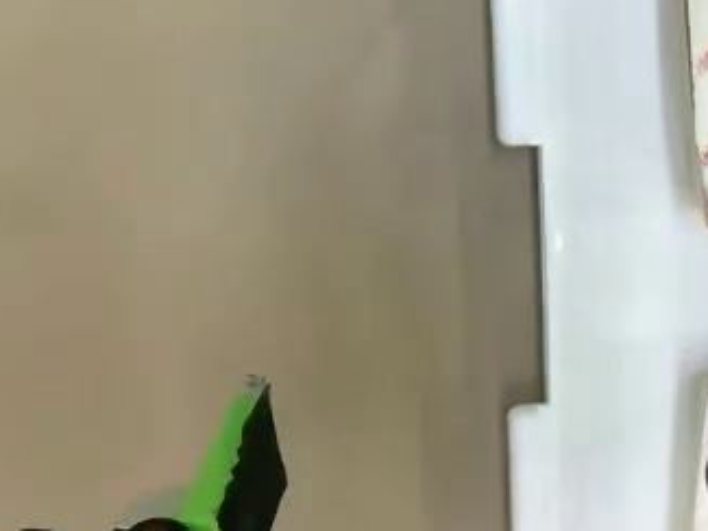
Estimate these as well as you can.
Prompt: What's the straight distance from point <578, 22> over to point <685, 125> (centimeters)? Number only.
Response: 5.9

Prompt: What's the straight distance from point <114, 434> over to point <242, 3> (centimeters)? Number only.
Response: 18.7

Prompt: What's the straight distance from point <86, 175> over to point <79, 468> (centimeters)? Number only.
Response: 12.9

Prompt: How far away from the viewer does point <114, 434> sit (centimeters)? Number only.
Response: 33.0

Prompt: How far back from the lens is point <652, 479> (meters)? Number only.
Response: 0.320

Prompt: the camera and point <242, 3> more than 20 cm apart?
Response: Yes

